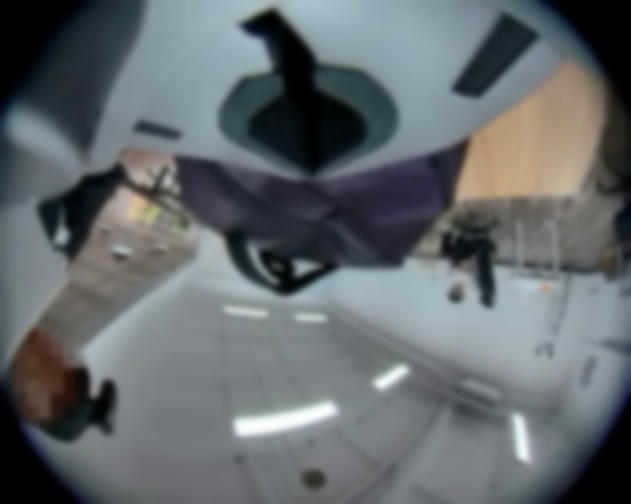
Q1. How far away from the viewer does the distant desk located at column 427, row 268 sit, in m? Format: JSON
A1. {"result_m": 2.25}

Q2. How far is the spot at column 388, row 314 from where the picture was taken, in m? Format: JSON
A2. {"result_m": 4.04}

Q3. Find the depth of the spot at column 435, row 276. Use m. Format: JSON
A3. {"result_m": 2.27}

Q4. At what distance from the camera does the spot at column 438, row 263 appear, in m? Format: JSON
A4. {"result_m": 3.11}

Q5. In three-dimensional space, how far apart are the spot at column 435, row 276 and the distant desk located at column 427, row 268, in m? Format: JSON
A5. {"result_m": 0.27}

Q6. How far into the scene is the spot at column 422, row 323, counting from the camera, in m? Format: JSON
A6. {"result_m": 3.20}

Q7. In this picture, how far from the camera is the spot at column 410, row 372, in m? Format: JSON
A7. {"result_m": 2.69}

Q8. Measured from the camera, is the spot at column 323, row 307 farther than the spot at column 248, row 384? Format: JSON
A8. {"result": true}

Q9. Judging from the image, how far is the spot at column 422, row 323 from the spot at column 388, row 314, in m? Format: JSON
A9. {"result_m": 1.03}

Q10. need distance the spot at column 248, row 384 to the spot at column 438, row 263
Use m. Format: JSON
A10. {"result_m": 5.04}

